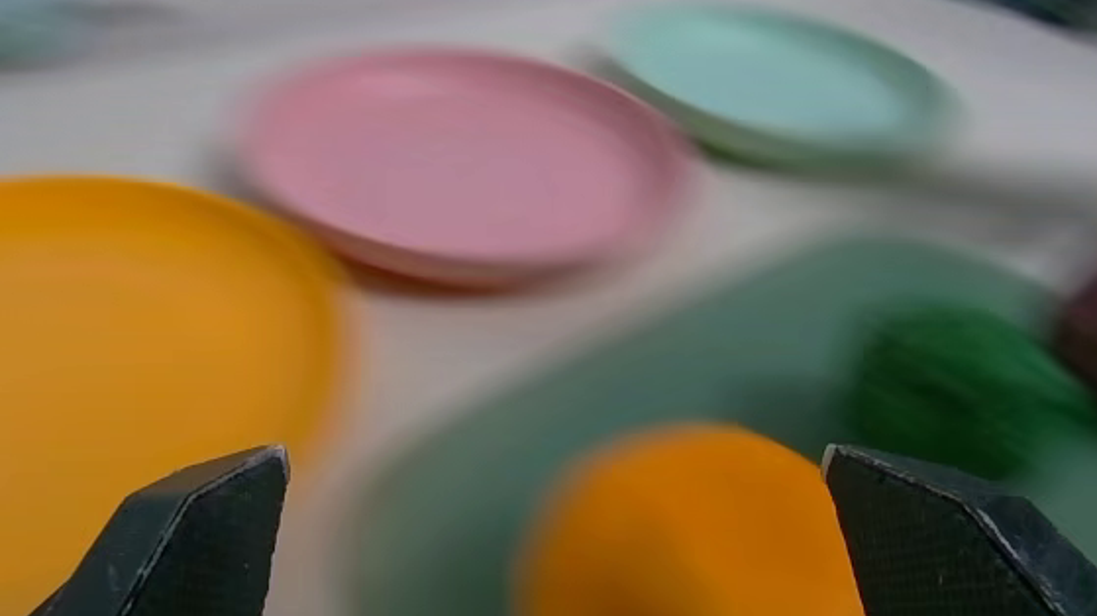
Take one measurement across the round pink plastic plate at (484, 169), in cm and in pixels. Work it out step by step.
Actual span ≈ 18.4 cm
Edges: (241, 135), (680, 198)
Span in pixels = sqrt((680 - 241)^2 + (198 - 135)^2) = 443 px
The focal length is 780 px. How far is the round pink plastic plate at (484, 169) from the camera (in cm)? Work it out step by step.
Distance from the camera = focal length * actual span / span in pixels = 780 * 18.4 / 443 = 32.4 cm
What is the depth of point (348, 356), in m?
0.243
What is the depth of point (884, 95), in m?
0.444
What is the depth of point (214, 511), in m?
0.079
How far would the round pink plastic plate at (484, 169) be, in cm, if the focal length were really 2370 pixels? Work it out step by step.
Distance from the camera = focal length * actual span / span in pixels = 2370 * 18.4 / 443 = 98.4 cm
